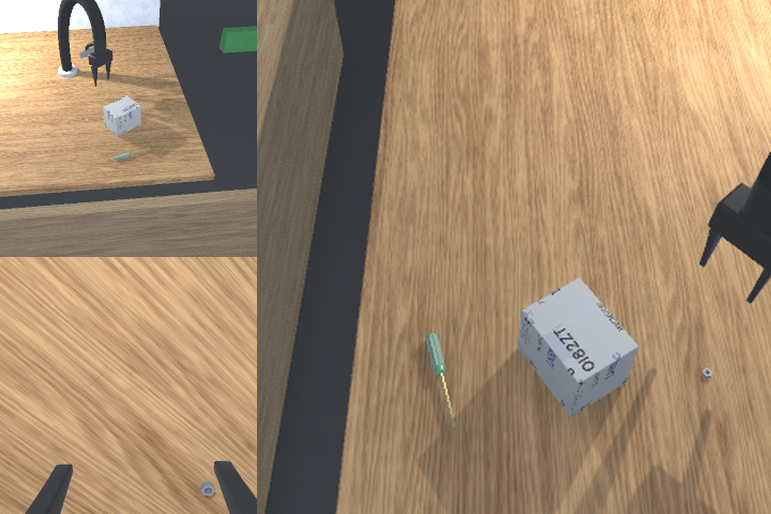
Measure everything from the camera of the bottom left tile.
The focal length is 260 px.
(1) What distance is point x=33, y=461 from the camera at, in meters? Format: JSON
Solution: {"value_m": 0.204}
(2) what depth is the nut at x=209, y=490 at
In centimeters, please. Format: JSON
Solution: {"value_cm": 19.7}
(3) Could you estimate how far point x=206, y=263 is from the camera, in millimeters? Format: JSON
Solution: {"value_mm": 149}
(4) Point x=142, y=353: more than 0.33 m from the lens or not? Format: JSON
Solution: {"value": false}
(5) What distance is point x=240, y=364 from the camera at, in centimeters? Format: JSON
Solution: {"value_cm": 16.6}
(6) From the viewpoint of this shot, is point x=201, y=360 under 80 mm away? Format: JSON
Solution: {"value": false}
